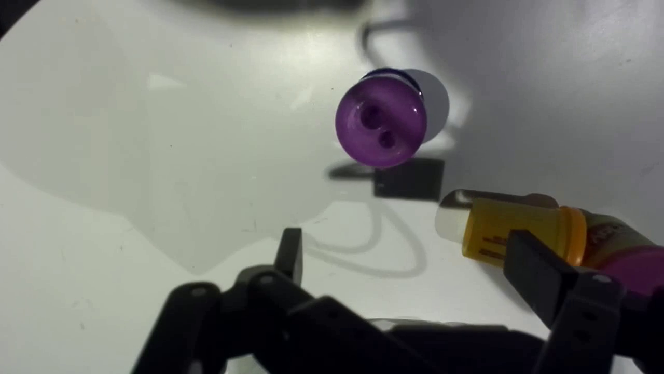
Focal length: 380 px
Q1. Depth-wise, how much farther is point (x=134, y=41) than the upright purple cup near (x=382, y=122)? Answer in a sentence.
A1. That's about 2.9 in.

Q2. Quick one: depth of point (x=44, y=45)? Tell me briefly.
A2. Estimated at 10.6 in.

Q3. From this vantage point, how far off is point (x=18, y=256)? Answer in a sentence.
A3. It's roughly 13.9 in from the lens.

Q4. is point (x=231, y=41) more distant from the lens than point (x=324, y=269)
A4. no

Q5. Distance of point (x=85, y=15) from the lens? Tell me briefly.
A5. Roughly 10.1 in.

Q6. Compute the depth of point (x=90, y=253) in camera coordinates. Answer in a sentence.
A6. It's 13.2 in away.

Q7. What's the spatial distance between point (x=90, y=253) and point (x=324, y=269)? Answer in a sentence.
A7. The distance is about 8.3 in.

